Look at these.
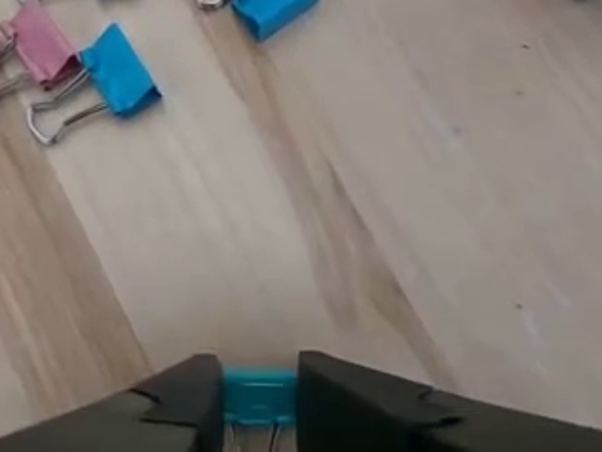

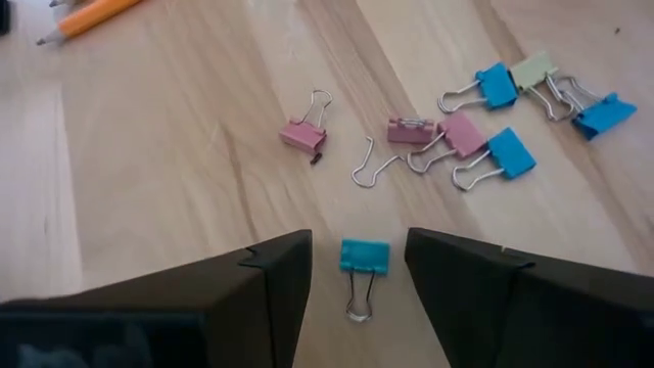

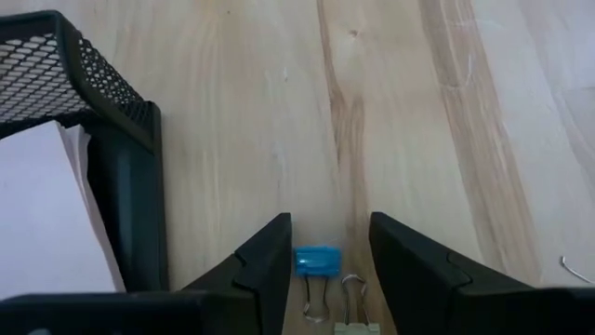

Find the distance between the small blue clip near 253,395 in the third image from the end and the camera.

roughly 0.099m

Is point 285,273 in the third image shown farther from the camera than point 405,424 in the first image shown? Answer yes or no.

yes

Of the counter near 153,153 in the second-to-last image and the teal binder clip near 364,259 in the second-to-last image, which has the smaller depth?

the teal binder clip

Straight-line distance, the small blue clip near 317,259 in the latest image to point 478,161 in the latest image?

roughly 0.072m

